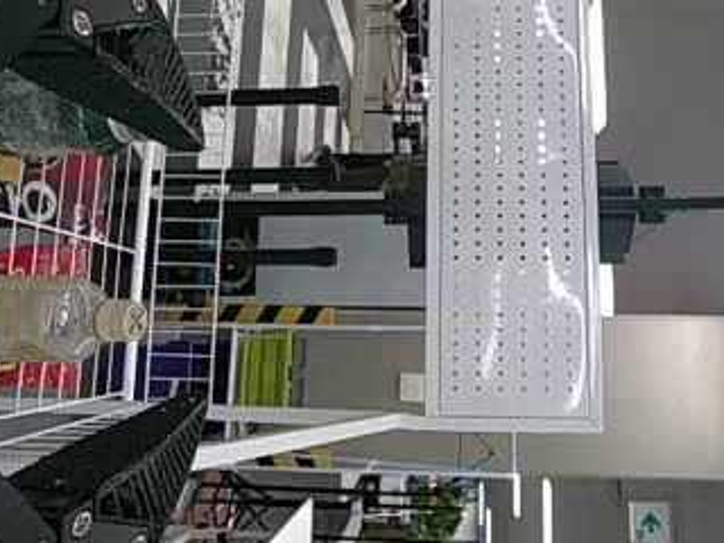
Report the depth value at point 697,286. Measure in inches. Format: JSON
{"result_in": 95.0}
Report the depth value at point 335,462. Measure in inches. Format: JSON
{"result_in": 83.7}
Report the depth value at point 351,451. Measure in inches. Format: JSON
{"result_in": 84.5}
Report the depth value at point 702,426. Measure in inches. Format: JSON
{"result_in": 75.3}
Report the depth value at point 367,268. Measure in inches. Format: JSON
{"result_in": 91.1}
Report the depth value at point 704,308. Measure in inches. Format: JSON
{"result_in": 92.7}
